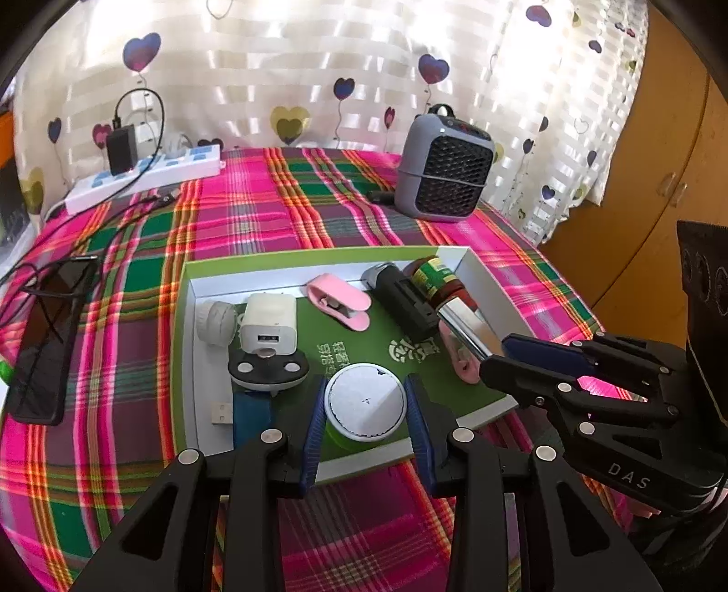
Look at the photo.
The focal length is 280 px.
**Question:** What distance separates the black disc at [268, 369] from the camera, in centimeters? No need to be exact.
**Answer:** 14 cm

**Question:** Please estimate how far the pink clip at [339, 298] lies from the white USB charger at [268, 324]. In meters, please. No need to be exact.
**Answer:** 0.05 m

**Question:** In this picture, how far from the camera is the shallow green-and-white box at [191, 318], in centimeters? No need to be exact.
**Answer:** 16 cm

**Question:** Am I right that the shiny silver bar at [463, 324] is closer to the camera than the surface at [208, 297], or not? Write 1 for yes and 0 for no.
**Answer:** 1

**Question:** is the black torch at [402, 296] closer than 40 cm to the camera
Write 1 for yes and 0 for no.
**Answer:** 1

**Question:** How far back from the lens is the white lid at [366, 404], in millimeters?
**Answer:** 107 mm

